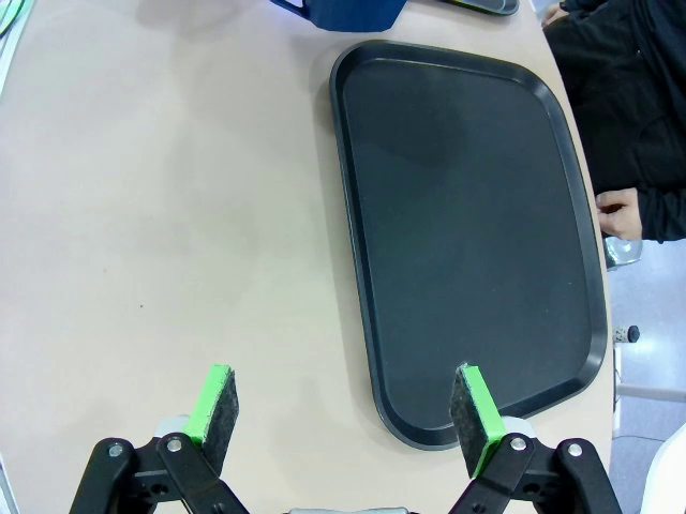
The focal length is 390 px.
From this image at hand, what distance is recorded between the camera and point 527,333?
12.59 inches

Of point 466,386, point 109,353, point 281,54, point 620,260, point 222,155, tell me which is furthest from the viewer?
point 620,260

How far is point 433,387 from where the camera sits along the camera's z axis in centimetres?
28.8

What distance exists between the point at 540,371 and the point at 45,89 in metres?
0.51

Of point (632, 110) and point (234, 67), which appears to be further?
point (632, 110)

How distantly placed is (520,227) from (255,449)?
0.29 metres

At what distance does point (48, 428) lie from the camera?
207mm

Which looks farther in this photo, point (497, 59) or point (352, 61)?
point (497, 59)

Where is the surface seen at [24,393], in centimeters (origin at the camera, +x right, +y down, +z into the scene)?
(-24.0, 9.5, 20.5)

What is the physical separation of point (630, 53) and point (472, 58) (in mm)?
299

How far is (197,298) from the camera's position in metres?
0.25

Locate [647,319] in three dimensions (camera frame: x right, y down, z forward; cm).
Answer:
(157.2, 27.4, 154.7)

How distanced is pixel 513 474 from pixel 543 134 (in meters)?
0.38

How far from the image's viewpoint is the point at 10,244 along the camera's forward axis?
21.5 cm

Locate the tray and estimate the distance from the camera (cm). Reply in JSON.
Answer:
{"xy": [462, 214], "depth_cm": 31.4}

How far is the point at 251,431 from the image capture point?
0.25 m

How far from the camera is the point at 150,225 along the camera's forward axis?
0.816 feet

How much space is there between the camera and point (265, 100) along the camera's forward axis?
282 millimetres
